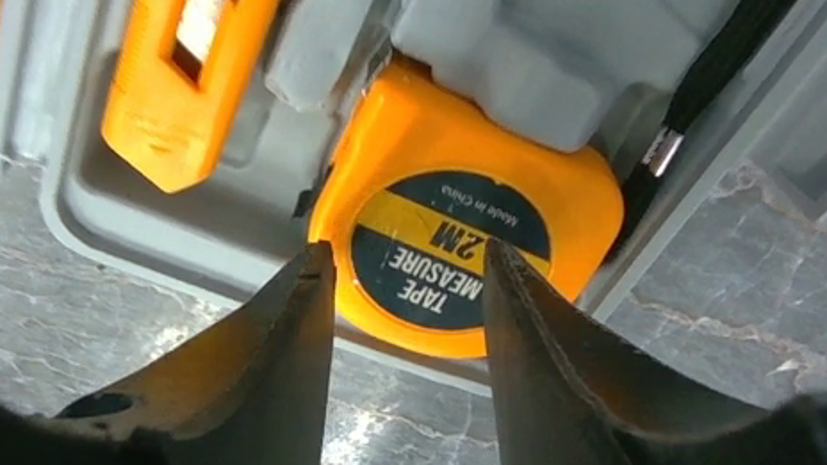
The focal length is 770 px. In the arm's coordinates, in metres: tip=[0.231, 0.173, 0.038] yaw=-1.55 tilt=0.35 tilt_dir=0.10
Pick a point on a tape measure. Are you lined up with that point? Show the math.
Tape measure: pixel (442, 184)
Where the gripper would land: (410, 242)
Offset right in the picture ≈ 0.006 m
Offset up in the picture ≈ 0.014 m
Picture right, in the arm's axes = (cos(yaw), sin(yaw)) = (cos(-1.55), sin(-1.55)) = (0.021, -1.000)
Picture up, in the arm's axes = (-sin(yaw), cos(yaw)) = (1.000, 0.021)
Move = offset right × picture right + offset up × picture up = 0.006 × (0.021, -1.000) + 0.014 × (1.000, 0.021) = (0.014, -0.006) m
Target = tip + move = (0.231, 0.173) + (0.014, -0.006) = (0.245, 0.167) m
Length of the move = √(0.014² + (-0.006)²) = 0.015 m
Lined up (within 0.02 m)? 0.015 < 0.02, so yes
